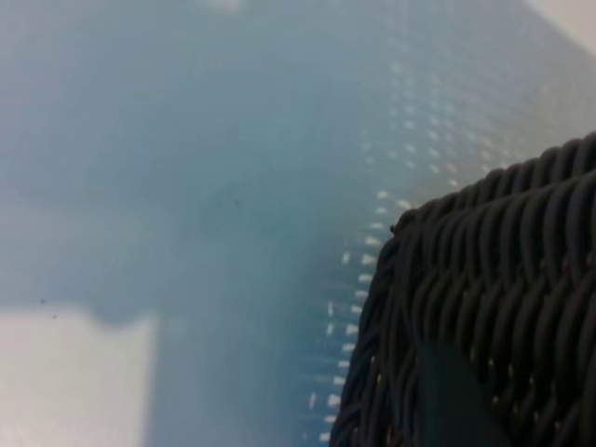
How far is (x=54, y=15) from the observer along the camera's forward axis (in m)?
0.158

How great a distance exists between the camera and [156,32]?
176mm

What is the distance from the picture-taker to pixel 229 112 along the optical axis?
0.623 ft

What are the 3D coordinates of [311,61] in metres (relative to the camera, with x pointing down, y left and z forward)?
(-0.064, -0.003, 0.207)

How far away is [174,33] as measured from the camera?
18.0 centimetres

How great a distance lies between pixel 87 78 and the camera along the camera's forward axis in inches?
6.41

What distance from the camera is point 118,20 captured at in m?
0.169

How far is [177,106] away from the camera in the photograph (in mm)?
179

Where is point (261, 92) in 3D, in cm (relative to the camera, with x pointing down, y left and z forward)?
(-4.9, 1.7, 19.7)

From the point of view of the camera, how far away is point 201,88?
0.609 feet

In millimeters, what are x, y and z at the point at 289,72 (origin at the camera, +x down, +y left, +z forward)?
(-59, 6, 203)

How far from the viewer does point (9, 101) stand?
0.496 ft
